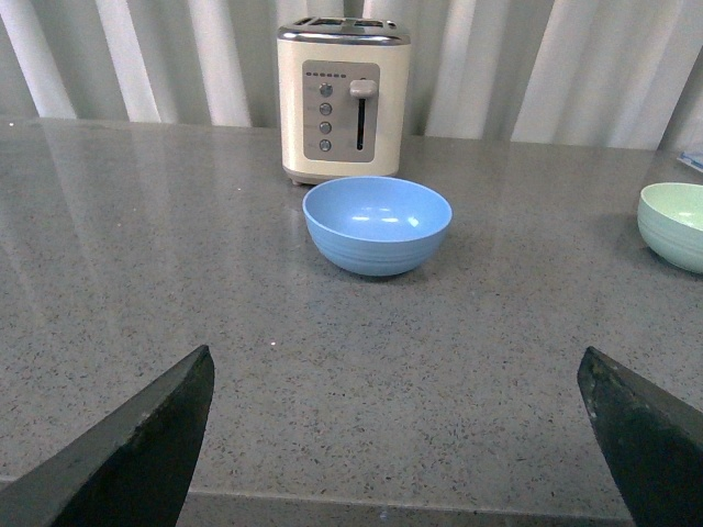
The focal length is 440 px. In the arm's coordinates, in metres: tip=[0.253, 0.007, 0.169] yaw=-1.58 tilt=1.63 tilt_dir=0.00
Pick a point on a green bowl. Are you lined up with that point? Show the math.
Green bowl: at (676, 225)
Going straight down, the gripper lands: below the picture
Gap right in the picture ≈ 0.283 m
Gap up in the picture ≈ 0.283 m
Picture right, in the arm's axes = (cos(yaw), sin(yaw)) = (cos(-1.58), sin(-1.58)) = (-0.009, -1.000)
Picture up, in the arm's axes = (-sin(yaw), cos(yaw)) = (1.000, -0.009)
Move = gap right × picture right + gap up × picture up = 0.283 × (-0.009, -1.000) + 0.283 × (1.000, -0.009) = (0.280, -0.286) m
Target = tip + move = (0.253, 0.007) + (0.280, -0.286) = (0.533, -0.279) m
Length of the move = √(0.280² + (-0.286)²) = 0.400 m
Lined up (within 0.02 m)? 0.400 ≥ 0.02, so no
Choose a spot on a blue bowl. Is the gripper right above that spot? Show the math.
Blue bowl: at (376, 225)
Going straight down, the gripper lands: below the picture
Gap right in the picture ≈ 0.019 m
Gap up in the picture ≈ 0.338 m
Picture right, in the arm's axes = (cos(yaw), sin(yaw)) = (cos(-1.58), sin(-1.58)) = (-0.009, -1.000)
Picture up, in the arm's axes = (-sin(yaw), cos(yaw)) = (1.000, -0.009)
Move = gap right × picture right + gap up × picture up = 0.019 × (-0.009, -1.000) + 0.338 × (1.000, -0.009) = (0.338, -0.022) m
Target = tip + move = (0.253, 0.007) + (0.338, -0.022) = (0.591, -0.015) m
Length of the move = √(0.338² + (-0.022)²) = 0.339 m
Lined up (within 0.02 m)? 0.339 ≥ 0.02, so no
